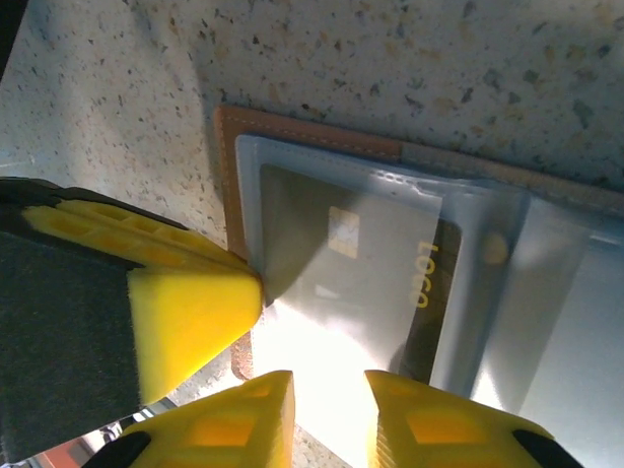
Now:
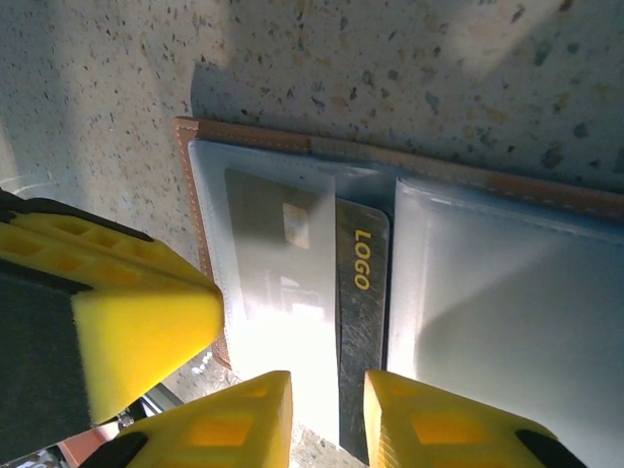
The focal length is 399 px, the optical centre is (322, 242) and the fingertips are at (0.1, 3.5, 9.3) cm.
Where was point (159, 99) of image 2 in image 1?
[188, 85]
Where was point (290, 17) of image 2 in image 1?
out of view
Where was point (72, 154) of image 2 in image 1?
[64, 139]
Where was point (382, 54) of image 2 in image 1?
[519, 50]
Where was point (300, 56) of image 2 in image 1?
[397, 45]
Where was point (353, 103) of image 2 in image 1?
[465, 106]
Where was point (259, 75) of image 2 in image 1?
[333, 65]
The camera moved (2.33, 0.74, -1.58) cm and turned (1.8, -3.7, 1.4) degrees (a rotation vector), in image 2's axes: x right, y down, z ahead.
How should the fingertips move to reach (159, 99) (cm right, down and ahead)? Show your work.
Match in image 1: (188, 85)
Lens distortion: small
Without the rotation = (188, 85) rotated by (-1.8, 3.7, -1.4) degrees = (214, 105)
Disparity in x = 214 - 159 = 55 px
Pixels from centre = 214 - 322 = -108 px
Depth = (focal length · move right - pixels from centre · move ahead) / disparity = (399 · 2.33 - (-108) · (-1.58)) / 55 = (929.67 - 170.64) / 55 = 759.03 / 55 = 13.8 cm
Right of the camera = (x - centre x) · depth / focal length = (159 - 322) · 13.8 / 399 = -5.6 cm
Down from the camera = (y - centre y) · depth / focal length = (99 - 242) · 13.8 / 399 = -4.9 cm
From the fingertips = (right, down, depth) - fingertips = (-5.6, -4.9, 13.8) - (0.1, 3.5, 9.3) = (-5.7, -8.4, 4.5) cm
If I closed now, would that point be between the fingertips? no
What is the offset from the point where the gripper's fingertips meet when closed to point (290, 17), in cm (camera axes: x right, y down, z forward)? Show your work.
Match in image 1: out of view, so can't triangulate
Depth by eye ≈ 8.8 cm
Right of the camera = (x - centre x) · depth / focal length = (290 - 322) · 8.8 / 399 = -0.7 cm
Down from the camera = (y - centre y) · depth / focal length = (17 - 242) · 8.8 / 399 = -5.0 cm
From the fingertips = (right, down, depth) - fingertips = (-0.7, -5.0, 8.8) - (0.1, 3.5, 9.3) = (-0.8, -8.5, -0.5) cm
If I closed now, would that point be between the fingertips? no
